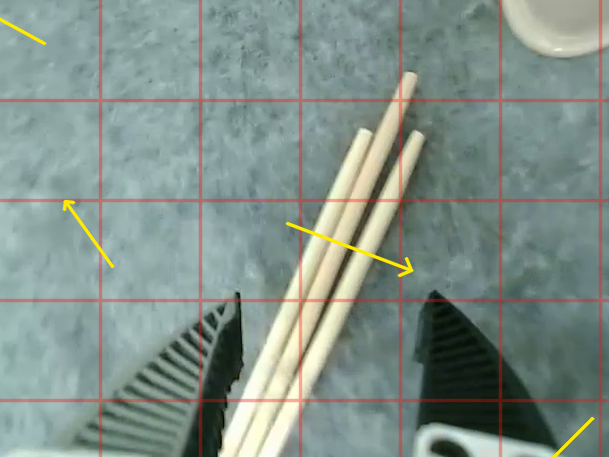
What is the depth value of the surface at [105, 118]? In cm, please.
roughly 16.3 cm
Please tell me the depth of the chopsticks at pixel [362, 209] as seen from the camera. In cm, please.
roughly 15.0 cm
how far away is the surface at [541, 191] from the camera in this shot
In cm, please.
roughly 14.2 cm
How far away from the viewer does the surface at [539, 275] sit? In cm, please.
roughly 14.3 cm
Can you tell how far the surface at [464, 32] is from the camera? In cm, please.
roughly 14.5 cm
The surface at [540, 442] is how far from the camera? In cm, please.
roughly 7.4 cm
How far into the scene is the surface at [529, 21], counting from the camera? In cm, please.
roughly 14.2 cm
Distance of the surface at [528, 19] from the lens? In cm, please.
roughly 14.2 cm
